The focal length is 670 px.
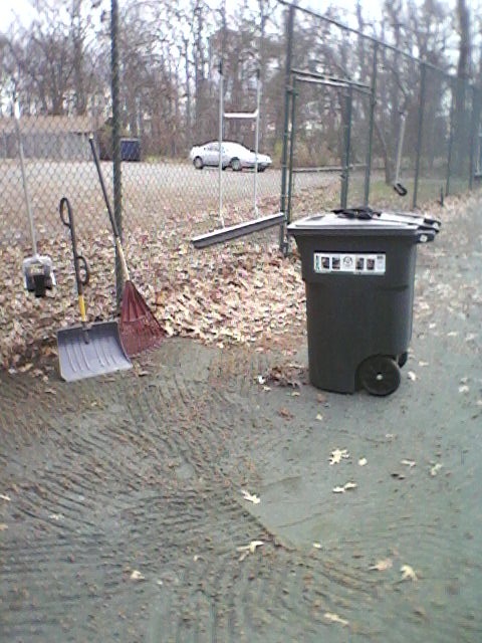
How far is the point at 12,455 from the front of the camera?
3738mm

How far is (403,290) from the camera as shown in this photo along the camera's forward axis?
14.6 ft

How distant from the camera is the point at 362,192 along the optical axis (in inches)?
448

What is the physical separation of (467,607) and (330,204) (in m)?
8.02

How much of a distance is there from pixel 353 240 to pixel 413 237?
14.8 inches

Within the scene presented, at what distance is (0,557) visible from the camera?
2.89 metres

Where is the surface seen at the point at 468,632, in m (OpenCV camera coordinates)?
(0.84, 1.15, 2.48)

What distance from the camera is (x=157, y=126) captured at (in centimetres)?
623

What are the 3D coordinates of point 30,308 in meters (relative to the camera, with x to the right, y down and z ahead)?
(-1.84, -0.11, 5.85)

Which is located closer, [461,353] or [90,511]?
[90,511]

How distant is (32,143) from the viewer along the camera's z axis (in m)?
5.16

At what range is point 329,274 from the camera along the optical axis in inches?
177

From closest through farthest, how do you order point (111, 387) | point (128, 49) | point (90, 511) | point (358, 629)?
point (358, 629), point (90, 511), point (111, 387), point (128, 49)

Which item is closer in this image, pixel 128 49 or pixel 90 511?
pixel 90 511

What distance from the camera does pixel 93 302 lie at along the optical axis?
6.04 meters

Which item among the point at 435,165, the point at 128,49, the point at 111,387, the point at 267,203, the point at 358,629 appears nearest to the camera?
the point at 358,629

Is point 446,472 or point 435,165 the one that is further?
point 435,165

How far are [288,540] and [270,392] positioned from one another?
1.74m

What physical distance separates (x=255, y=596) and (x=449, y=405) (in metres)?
2.38

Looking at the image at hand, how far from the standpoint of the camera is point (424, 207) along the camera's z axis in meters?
15.1

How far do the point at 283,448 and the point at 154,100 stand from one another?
3.64 meters

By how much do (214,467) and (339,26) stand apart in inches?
276

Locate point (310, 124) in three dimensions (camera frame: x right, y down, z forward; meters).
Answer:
(0.90, -2.54, 8.64)
